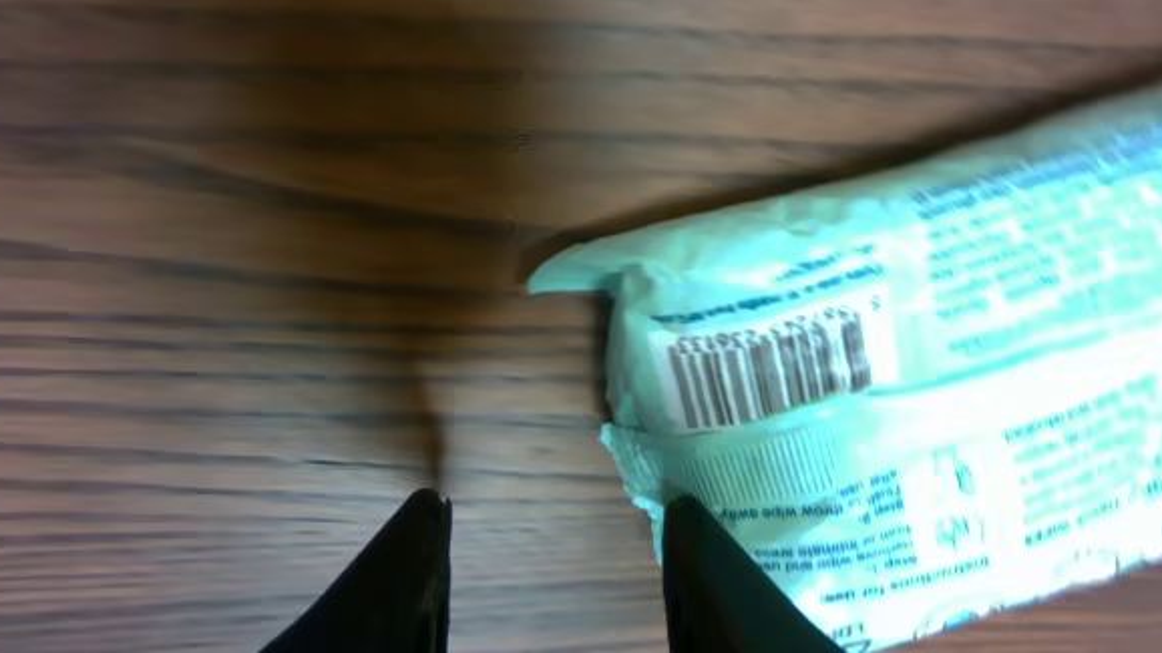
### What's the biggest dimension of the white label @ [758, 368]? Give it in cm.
3.9 centimetres

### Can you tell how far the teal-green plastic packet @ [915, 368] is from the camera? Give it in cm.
10.7 centimetres

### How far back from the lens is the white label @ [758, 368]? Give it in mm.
102 millimetres

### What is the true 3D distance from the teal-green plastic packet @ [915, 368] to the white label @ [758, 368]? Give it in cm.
2.8 centimetres

